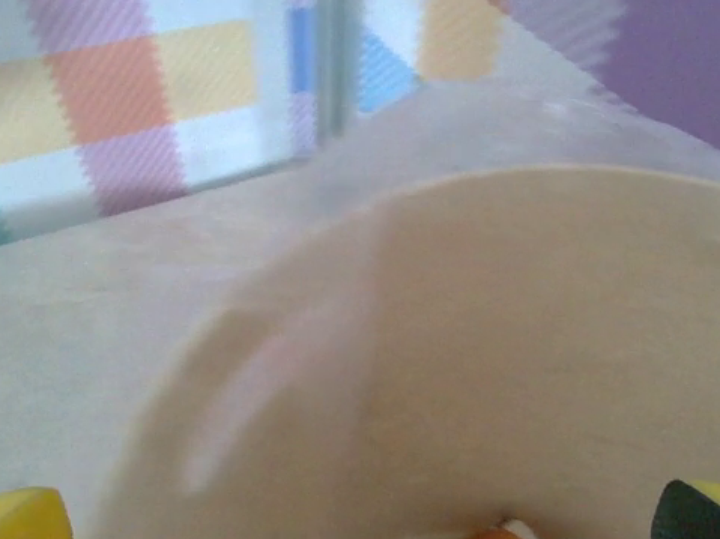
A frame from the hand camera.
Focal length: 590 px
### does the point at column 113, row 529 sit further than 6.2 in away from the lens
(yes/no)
no

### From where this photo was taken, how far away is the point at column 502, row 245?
about 8.2 in

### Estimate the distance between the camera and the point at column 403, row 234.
about 7.3 in

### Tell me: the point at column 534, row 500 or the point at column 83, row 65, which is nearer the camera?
the point at column 534, row 500

